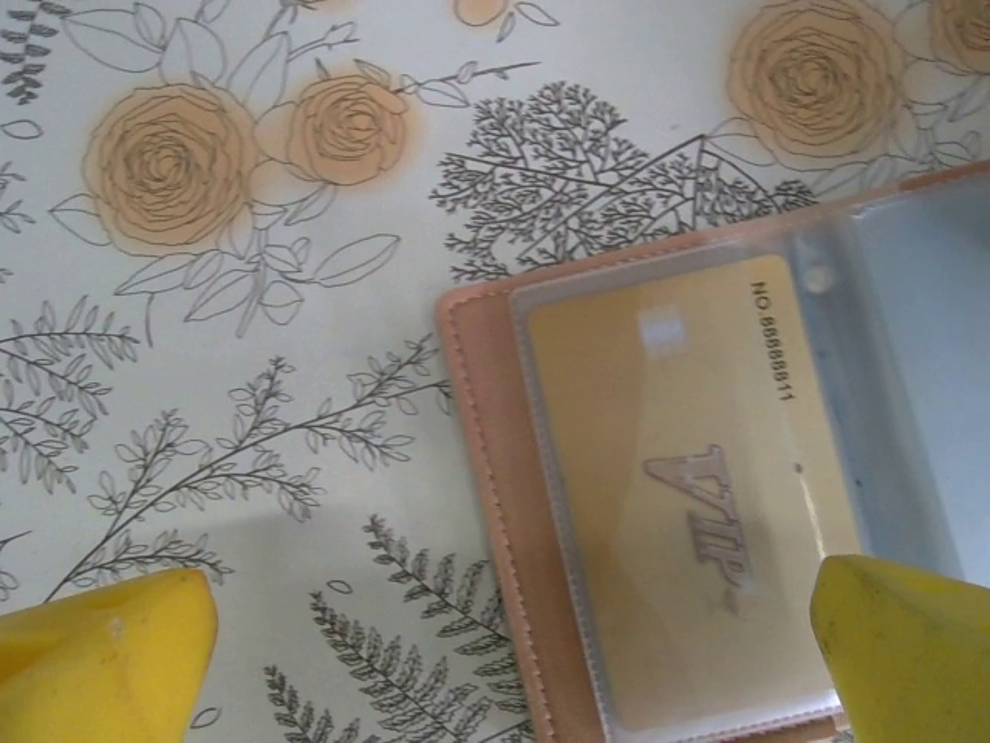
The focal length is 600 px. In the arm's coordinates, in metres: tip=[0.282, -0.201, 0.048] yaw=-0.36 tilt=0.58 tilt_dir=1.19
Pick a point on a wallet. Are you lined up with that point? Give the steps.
Wallet: at (706, 410)
Where the gripper would land: (509, 559)
Error right in the picture ≈ 0.039 m
Error up in the picture ≈ 0.029 m
Picture right, in the arm's axes = (cos(yaw), sin(yaw)) = (cos(-0.36), sin(-0.36)) = (0.936, -0.352)
Picture up, in the arm's axes = (-sin(yaw), cos(yaw)) = (0.352, 0.936)
Move = error right × picture right + error up × picture up = 0.039 × (0.936, -0.352) + 0.029 × (0.352, 0.936) = (0.047, 0.013) m
Goal = tip + move = (0.282, -0.201) + (0.047, 0.013) = (0.329, -0.188) m
Length of the move = √(0.047² + 0.013²) = 0.049 m
Lined up (within 0.02 m)? 0.049 ≥ 0.02, so no
